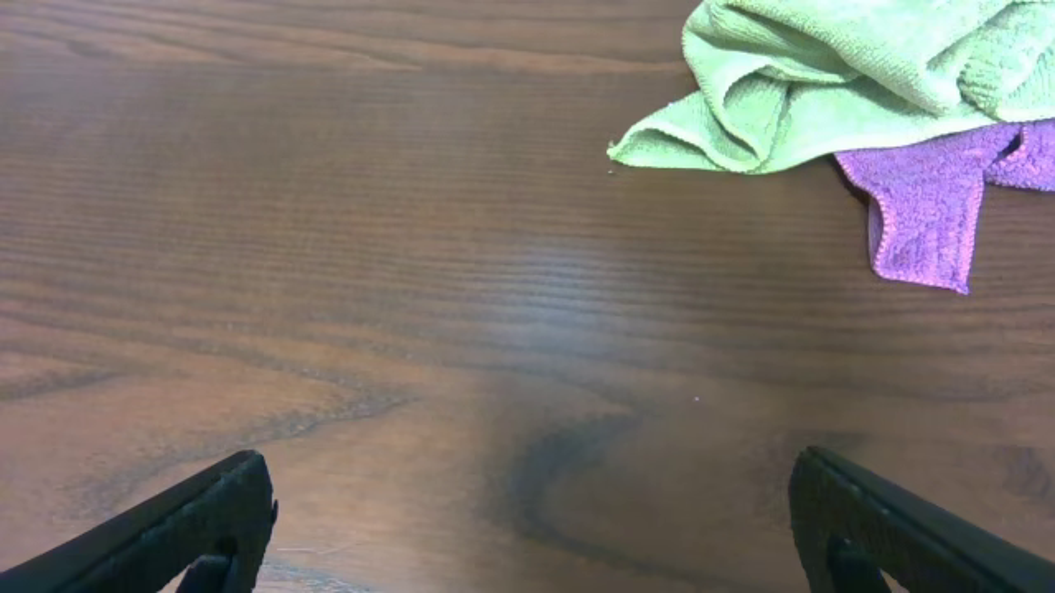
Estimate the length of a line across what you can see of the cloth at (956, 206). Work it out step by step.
Real size: about 5.8 cm
Edges: (944, 137), (969, 273)
Size in the image = sqrt((969 - 944)^2 + (273 - 137)^2) = 138 px
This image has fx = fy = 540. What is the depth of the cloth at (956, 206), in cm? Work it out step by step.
Distance from the camera = focal length * real size / size in the image = 540 * 5.8 / 138 = 22.7 cm
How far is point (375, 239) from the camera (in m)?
0.23
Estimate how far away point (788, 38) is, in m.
0.23
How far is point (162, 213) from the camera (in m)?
0.24
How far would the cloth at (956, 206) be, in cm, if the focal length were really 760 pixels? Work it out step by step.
Distance from the camera = focal length * real size / size in the image = 760 * 5.8 / 138 = 31.9 cm
